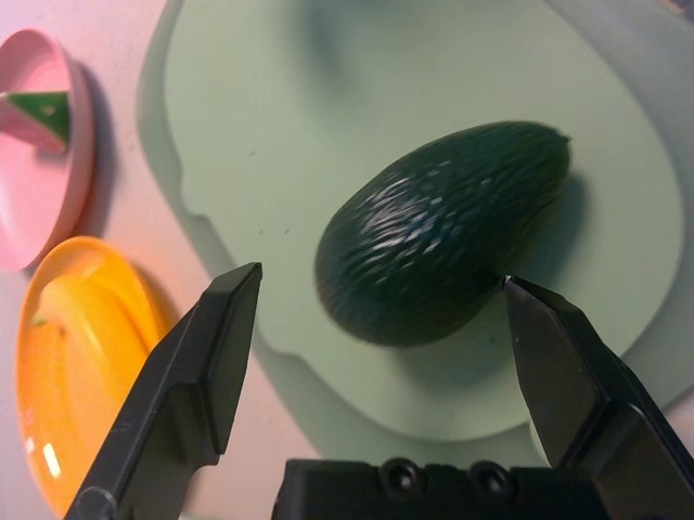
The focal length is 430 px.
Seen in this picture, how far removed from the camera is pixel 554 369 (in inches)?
3.66

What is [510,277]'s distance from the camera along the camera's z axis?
0.121 m

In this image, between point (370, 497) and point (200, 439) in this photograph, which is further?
point (200, 439)

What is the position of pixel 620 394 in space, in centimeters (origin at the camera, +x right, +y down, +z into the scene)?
(4.9, 2.4, 7.6)

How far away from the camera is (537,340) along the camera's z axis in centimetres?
10.2

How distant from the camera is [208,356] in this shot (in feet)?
0.272

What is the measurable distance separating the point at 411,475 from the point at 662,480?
1.69 inches

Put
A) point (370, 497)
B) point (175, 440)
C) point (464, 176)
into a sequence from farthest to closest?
point (464, 176) > point (175, 440) > point (370, 497)

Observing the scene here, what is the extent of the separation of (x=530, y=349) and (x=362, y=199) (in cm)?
7.3

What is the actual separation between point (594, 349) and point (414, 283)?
0.185ft

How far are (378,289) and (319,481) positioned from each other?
0.274ft

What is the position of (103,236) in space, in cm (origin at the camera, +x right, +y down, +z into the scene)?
(-18.8, -2.0, 32.8)

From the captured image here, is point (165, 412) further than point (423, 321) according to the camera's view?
No

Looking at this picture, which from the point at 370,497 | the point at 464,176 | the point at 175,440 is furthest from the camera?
the point at 464,176

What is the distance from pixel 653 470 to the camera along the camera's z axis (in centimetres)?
7.0

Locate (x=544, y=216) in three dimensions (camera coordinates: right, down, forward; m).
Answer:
(0.063, -0.015, 0.136)

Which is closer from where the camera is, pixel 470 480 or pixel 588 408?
pixel 470 480

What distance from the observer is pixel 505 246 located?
13.4 centimetres

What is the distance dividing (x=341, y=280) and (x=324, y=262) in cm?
1.1

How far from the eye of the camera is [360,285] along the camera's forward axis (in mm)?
141

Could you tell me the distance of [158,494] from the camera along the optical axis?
71mm

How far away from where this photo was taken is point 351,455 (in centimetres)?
19.4
